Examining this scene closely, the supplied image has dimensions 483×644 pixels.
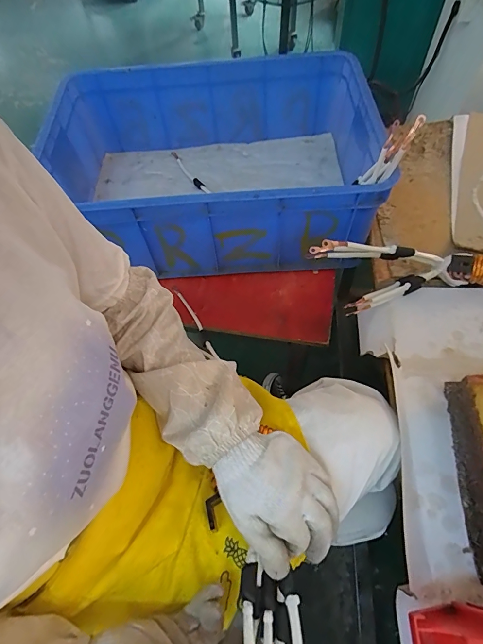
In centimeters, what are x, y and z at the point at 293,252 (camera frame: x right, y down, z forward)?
(9.8, -13.0, 69.4)

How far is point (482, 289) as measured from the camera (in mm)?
587

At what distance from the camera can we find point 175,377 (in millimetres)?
377

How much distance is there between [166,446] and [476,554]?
36.5cm

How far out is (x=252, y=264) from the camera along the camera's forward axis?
2.370 ft

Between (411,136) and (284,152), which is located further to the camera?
(284,152)

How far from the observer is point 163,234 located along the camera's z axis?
2.117 ft

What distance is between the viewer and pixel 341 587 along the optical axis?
1021 millimetres

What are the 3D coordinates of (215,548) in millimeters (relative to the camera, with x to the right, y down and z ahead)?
(-28, 238, 388)

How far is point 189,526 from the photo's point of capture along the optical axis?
0.392 m

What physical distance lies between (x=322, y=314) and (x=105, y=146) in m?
0.669

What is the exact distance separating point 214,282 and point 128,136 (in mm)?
461

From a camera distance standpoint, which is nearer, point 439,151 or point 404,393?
point 404,393

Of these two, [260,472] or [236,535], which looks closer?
[260,472]

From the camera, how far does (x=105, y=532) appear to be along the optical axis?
14.22 inches

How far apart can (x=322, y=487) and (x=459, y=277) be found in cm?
40.7

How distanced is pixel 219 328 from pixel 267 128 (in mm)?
520

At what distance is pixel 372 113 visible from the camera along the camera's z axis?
64.6cm

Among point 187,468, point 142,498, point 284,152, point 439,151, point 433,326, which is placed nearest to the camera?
point 142,498

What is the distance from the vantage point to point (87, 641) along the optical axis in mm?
316

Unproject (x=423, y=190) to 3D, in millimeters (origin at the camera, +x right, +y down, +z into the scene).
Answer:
(371, -267, 751)

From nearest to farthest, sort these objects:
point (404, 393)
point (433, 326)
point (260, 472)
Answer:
point (260, 472) → point (404, 393) → point (433, 326)

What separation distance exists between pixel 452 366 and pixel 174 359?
0.394 meters
